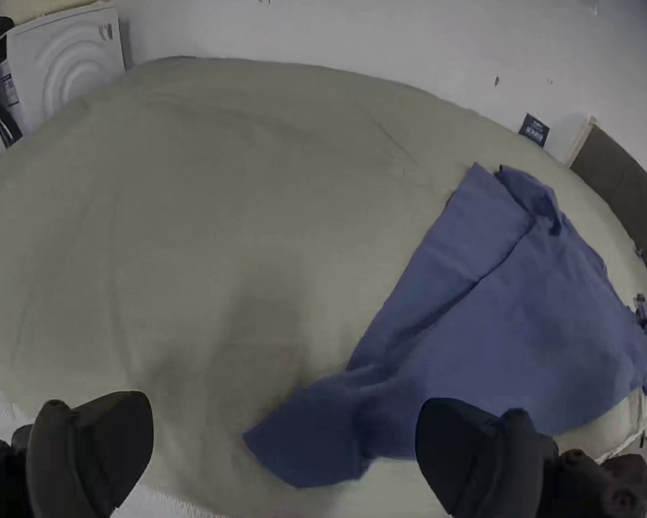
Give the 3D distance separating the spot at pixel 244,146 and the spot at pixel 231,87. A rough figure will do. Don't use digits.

Twenty-nine centimetres.

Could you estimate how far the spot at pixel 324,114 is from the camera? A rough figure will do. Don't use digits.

Thirty-nine centimetres.

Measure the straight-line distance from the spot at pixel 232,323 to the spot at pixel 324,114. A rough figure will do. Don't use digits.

Thirty-seven centimetres.

